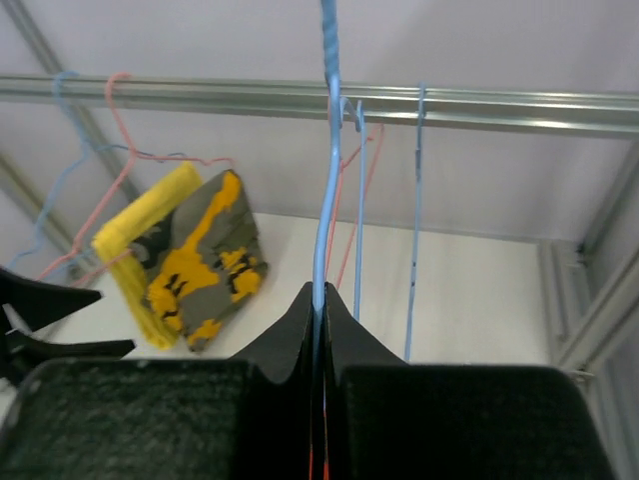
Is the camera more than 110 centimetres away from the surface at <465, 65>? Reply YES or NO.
NO
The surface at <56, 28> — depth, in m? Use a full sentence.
Measured from the camera, the surface at <56, 28> is 0.813 metres away.
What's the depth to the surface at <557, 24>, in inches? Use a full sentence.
The range from the camera to the surface at <557, 24> is 22.9 inches.
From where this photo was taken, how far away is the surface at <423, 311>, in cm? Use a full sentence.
The camera sees the surface at <423, 311> at a depth of 78.3 centimetres.
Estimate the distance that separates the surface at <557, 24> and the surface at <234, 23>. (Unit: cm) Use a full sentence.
In the real scene, the surface at <557, 24> and the surface at <234, 23> are separated by 53.6 centimetres, point to point.
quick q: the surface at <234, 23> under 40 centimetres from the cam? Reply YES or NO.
NO
